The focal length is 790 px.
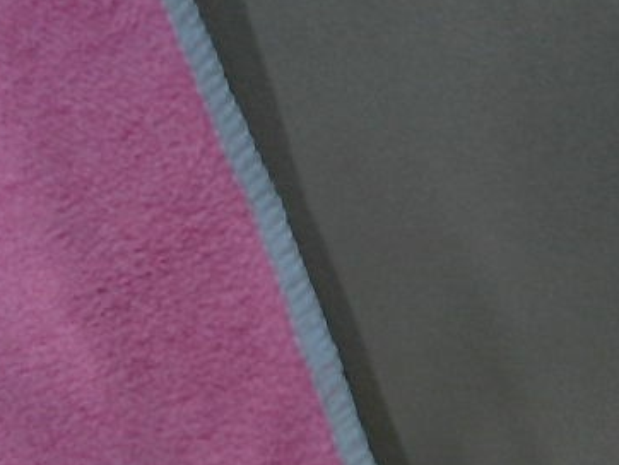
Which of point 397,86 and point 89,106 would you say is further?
point 89,106

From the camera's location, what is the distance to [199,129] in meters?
0.157

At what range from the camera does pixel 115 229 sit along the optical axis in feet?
0.536

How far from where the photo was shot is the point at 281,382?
153 millimetres

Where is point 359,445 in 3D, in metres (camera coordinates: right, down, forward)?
(0.010, 0.041, 0.148)

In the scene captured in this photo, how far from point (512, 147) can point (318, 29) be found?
0.042 metres

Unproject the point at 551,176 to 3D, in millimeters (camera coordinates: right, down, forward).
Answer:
(41, -9, 137)

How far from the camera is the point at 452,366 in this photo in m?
0.145

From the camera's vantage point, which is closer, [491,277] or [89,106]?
[491,277]

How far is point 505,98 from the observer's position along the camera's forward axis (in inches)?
5.46

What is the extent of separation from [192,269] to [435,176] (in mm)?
52

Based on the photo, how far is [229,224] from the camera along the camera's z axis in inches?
6.14

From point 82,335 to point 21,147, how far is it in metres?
0.043

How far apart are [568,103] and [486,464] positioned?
0.065m

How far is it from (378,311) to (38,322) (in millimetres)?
75

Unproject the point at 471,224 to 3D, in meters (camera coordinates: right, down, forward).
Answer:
(0.029, -0.001, 0.142)

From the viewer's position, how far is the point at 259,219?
15.3 centimetres

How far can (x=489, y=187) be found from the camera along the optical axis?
14.0 centimetres

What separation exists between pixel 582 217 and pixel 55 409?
115mm

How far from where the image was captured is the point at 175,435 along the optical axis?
0.161m
